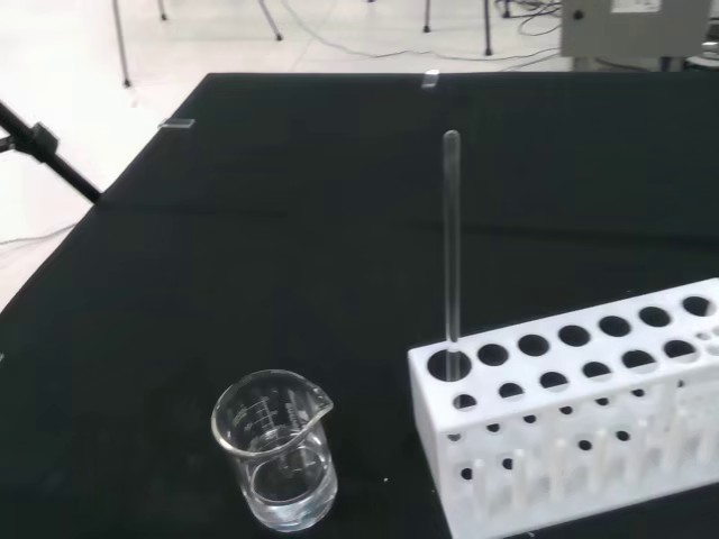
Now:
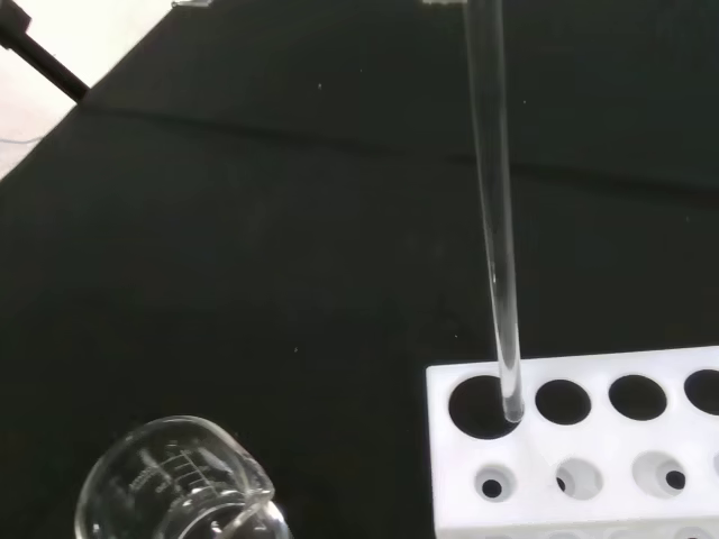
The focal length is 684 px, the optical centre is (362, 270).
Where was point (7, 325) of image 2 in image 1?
[80, 363]
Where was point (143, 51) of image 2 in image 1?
[143, 163]
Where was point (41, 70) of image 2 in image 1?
[64, 180]
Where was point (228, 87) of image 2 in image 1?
[220, 185]
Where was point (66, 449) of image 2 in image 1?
[151, 438]
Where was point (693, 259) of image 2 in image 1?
[565, 275]
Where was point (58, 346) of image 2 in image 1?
[126, 373]
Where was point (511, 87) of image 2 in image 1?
[432, 174]
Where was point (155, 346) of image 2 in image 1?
[203, 365]
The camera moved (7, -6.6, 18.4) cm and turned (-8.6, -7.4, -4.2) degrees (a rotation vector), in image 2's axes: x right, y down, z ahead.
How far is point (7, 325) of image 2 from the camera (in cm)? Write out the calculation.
In image 1: (80, 363)
Lens distortion: small
Without the rotation = (80, 363) rotated by (8.6, 7.4, 4.2) degrees = (178, 241)
Shift in x = 178 - 7 = 171 px
Pixels from centre = 178 - 362 = -184 px
Depth = (focal length * move right - pixels from centre * move ahead) / shift = (684 * 7 - (-184) * 18.4) / 171 = (4788 - (-3385.6)) / 171 = 8173.6 / 171 = 47.8 cm
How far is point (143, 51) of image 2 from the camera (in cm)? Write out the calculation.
In image 1: (143, 163)
Lens distortion: small
Without the rotation = (143, 163) rotated by (8.6, 7.4, 4.2) degrees = (243, 47)
Shift in x = 243 - 143 = 100 px
Pixels from centre = 243 - 362 = -119 px
Depth = (focal length * move right - pixels from centre * move ahead) / shift = (684 * 7 - (-119) * 18.4) / 100 = (4788 - (-2189.6)) / 100 = 6977.6 / 100 = 69.8 cm
